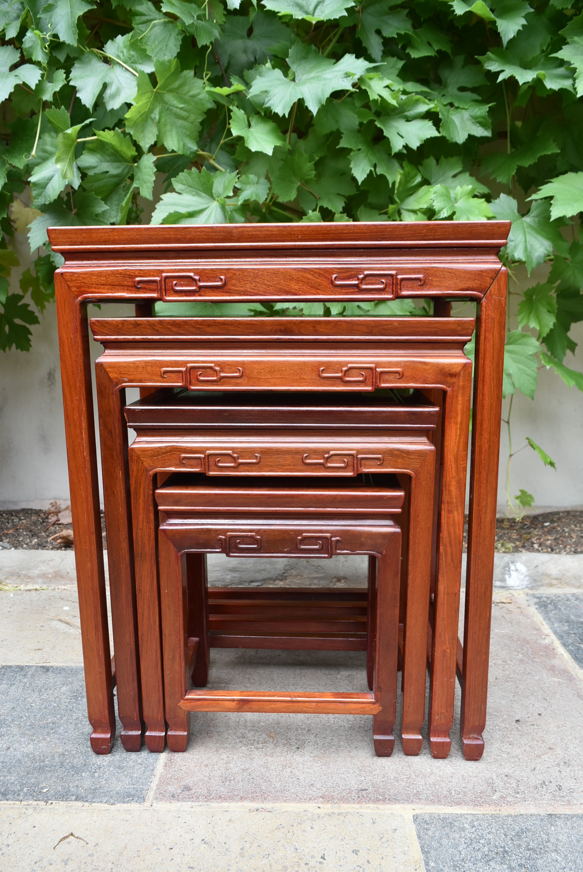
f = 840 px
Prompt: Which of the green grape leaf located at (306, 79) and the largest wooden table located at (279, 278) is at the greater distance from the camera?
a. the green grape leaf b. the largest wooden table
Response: a. the green grape leaf

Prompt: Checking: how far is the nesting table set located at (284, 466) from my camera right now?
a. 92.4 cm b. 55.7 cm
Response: a. 92.4 cm

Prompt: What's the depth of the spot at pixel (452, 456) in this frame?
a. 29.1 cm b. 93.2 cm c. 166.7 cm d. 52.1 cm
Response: b. 93.2 cm

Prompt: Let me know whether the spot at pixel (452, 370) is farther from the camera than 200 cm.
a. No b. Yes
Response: a. No

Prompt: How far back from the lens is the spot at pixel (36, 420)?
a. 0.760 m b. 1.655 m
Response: b. 1.655 m

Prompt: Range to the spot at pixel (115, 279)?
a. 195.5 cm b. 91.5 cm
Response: b. 91.5 cm

